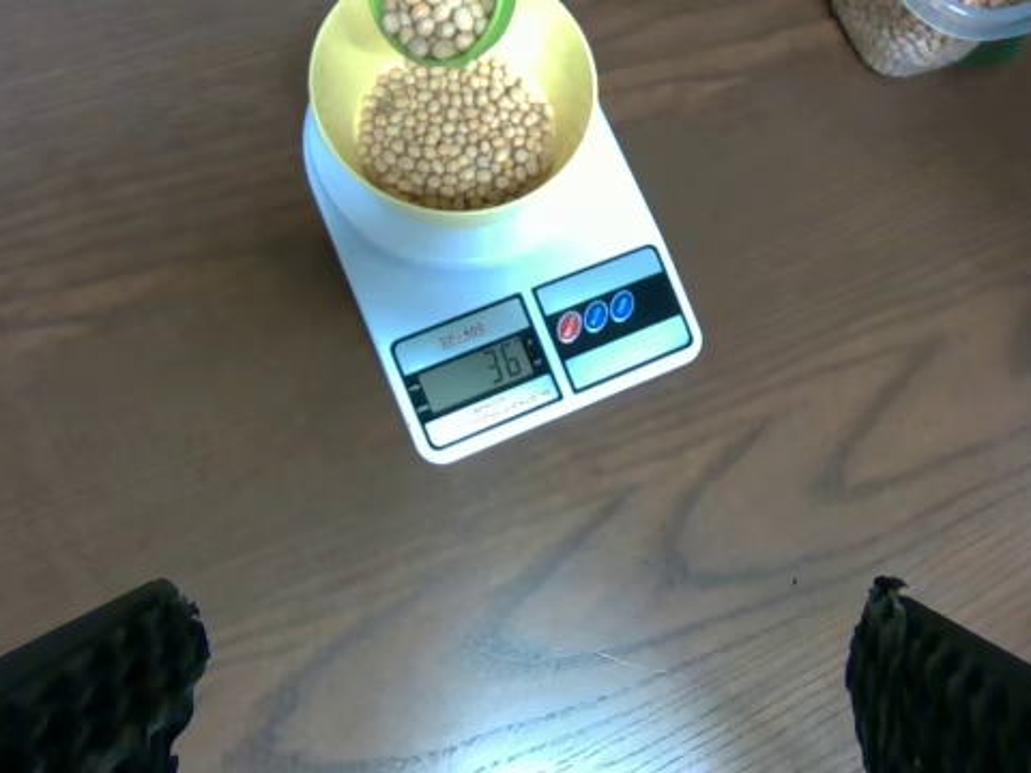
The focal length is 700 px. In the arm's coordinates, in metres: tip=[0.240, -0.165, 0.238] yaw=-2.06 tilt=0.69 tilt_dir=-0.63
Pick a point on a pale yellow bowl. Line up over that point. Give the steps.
Pale yellow bowl: pixel (544, 50)
Going straight down, the gripper lands at: (471, 570)
Offset right in the picture ~ 0.024 m
Offset up in the picture ~ 0.230 m
Picture right, in the arm's axes = (cos(yaw), sin(yaw)) = (cos(-2.06), sin(-2.06)) = (-0.470, -0.883)
Picture up, in the arm's axes = (-sin(yaw), cos(yaw)) = (0.883, -0.470)
Move = offset right * picture right + offset up * picture up = 0.024 * (-0.470, -0.883) + 0.230 * (0.883, -0.470) = (0.192, -0.129) m
Goal = tip + move = (0.240, -0.165) + (0.192, -0.129) = (0.432, -0.294) m
Length of the move = sqrt(0.192**2 + (-0.129)**2) = 0.231 m
Lined up before the move (within 0.02 m)? 0.231 >= 0.02, so no
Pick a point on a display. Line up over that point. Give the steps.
Display: pixel (497, 366)
Going straight down, the gripper lands at: (471, 570)
Offset right in the picture ~ 0.008 m
Offset up in the picture ~ 0.095 m
Picture right, in the arm's axes = (cos(yaw), sin(yaw)) = (cos(-2.06), sin(-2.06)) = (-0.470, -0.883)
Picture up, in the arm's axes = (-sin(yaw), cos(yaw)) = (0.883, -0.470)
Move = offset right * picture right + offset up * picture up = 0.008 * (-0.470, -0.883) + 0.095 * (0.883, -0.470) = (0.080, -0.052) m
Goal = tip + move = (0.240, -0.165) + (0.080, -0.052) = (0.320, -0.217) m
Length of the move = sqrt(0.080**2 + (-0.052)**2) = 0.095 m
Lined up before the move (within 0.02 m)? 0.095 >= 0.02, so no
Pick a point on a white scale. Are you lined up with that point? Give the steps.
White scale: pixel (525, 310)
Going straight down, the gripper lands at: (471, 570)
Offset right in the picture ~ 0.021 m
Offset up in the picture ~ 0.122 m
Picture right, in the arm's axes = (cos(yaw), sin(yaw)) = (cos(-2.06), sin(-2.06)) = (-0.470, -0.883)
Picture up, in the arm's axes = (-sin(yaw), cos(yaw)) = (0.883, -0.470)
Move = offset right * picture right + offset up * picture up = 0.021 * (-0.470, -0.883) + 0.122 * (0.883, -0.470) = (0.098, -0.076) m
Goal = tip + move = (0.240, -0.165) + (0.098, -0.076) = (0.338, -0.241) m
Length of the move = sqrt(0.098**2 + (-0.076)**2) = 0.124 m
Lined up (within 0.02 m)? 0.124 >= 0.02, so no
